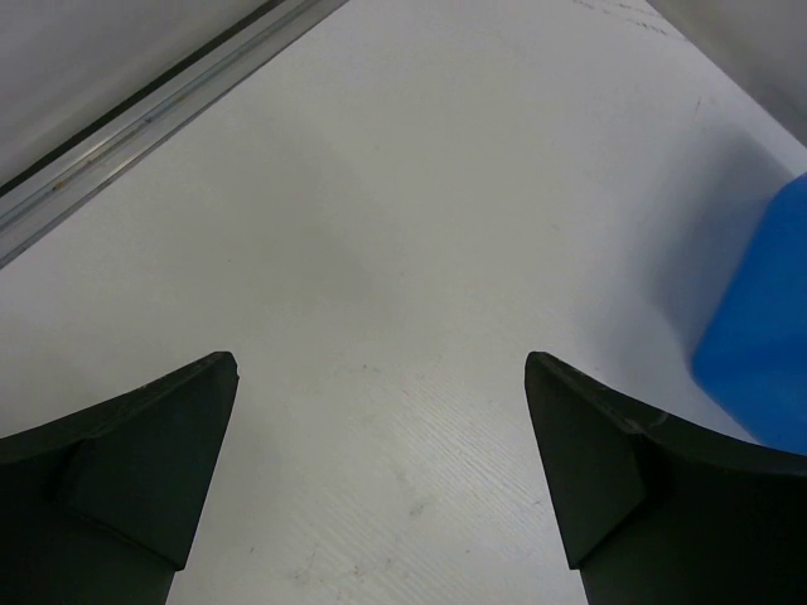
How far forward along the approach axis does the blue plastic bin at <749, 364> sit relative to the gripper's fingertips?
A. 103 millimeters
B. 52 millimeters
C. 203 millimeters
A
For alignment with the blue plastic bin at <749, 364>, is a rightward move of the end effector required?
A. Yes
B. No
A
